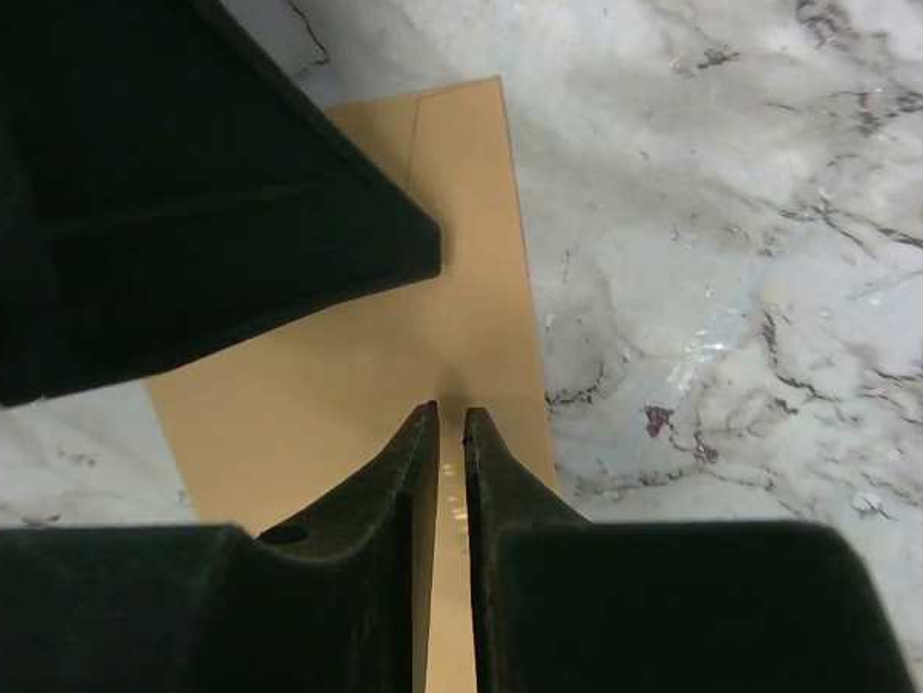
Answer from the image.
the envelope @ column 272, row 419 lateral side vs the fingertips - left
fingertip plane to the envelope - 1.1 cm
